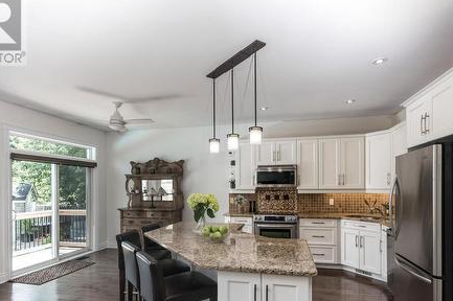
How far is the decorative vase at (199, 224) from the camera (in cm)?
322.1
